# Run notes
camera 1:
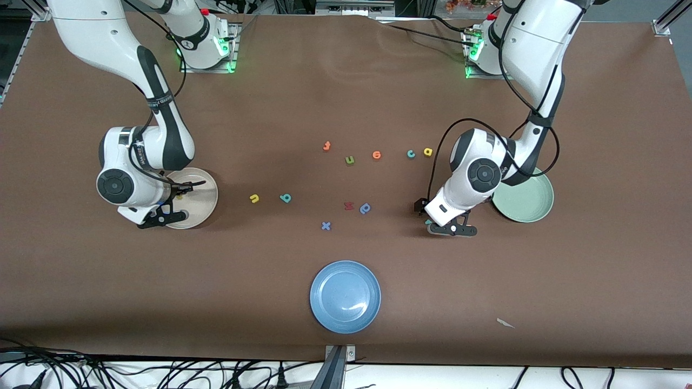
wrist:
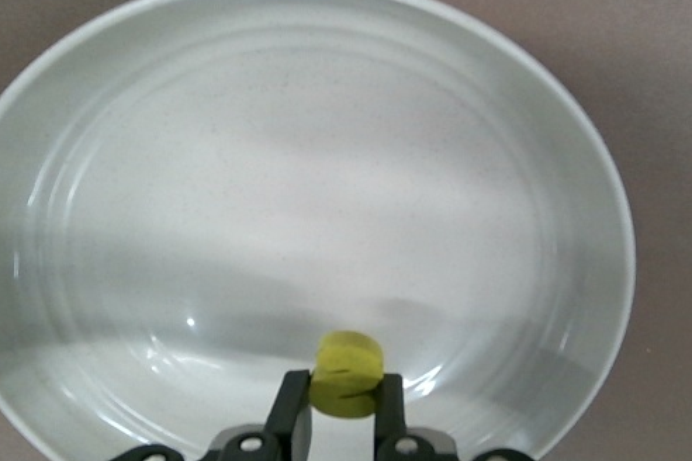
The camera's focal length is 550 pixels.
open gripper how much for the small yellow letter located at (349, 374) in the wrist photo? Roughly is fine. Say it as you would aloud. Two centimetres.
